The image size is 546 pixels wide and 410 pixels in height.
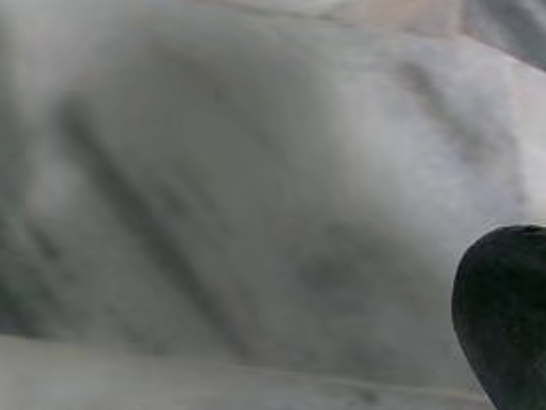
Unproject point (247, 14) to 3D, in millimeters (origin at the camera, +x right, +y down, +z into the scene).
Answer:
(-23, -170, 715)

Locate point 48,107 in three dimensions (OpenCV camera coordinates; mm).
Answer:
(-188, -82, 656)

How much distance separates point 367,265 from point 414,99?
157mm

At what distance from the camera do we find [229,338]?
0.66 m

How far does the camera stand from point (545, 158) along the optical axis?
0.76 m

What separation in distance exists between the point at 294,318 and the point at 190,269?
3.78 inches

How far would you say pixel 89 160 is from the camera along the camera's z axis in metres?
0.66

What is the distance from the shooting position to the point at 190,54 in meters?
0.69

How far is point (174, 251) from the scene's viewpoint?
66.2cm

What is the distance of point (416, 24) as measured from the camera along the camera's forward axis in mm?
754

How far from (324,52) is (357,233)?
0.537 ft

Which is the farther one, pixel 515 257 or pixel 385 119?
pixel 385 119

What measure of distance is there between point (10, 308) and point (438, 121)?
405mm

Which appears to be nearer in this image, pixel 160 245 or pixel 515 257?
pixel 515 257

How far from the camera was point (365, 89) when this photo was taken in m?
0.73

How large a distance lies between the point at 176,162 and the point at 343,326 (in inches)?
7.69

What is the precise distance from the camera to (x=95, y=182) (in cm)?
65.5

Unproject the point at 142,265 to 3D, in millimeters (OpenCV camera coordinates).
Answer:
(-106, 49, 653)

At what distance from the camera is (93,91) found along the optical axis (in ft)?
2.19

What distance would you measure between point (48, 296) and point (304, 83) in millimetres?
287
